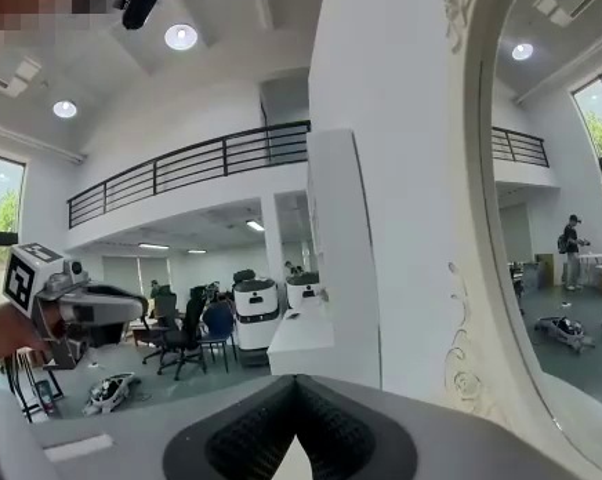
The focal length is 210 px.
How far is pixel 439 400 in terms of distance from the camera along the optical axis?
35.3cm

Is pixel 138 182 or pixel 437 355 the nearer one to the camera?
pixel 437 355

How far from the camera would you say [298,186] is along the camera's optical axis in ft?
10.91

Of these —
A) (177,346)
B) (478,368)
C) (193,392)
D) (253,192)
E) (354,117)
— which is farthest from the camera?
(253,192)

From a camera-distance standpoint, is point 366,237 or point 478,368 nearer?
point 478,368

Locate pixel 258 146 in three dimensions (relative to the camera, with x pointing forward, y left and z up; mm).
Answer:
(3641, 749, 1699)

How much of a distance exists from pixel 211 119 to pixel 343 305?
4.41 meters

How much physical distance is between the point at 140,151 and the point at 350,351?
17.555 feet

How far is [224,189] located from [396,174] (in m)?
3.32

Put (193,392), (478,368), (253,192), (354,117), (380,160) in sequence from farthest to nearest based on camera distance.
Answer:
(253,192), (193,392), (354,117), (380,160), (478,368)

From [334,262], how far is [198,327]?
7.621ft

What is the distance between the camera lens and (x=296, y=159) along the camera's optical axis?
3.60 metres

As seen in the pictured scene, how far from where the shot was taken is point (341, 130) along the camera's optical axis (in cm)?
112.7

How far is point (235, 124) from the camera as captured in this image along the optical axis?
3.76 m

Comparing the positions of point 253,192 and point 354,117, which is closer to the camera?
point 354,117

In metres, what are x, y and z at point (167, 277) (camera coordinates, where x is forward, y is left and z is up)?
(7.024, 5.081, -1.338)

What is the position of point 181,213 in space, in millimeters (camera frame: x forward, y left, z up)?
(3473, 2142, 528)

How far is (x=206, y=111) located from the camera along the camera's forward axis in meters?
3.81

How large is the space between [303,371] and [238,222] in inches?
157.68

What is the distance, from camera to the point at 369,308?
1017 millimetres

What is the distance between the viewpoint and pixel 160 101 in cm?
384.4

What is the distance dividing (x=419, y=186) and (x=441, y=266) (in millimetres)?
206

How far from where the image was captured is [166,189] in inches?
142.83
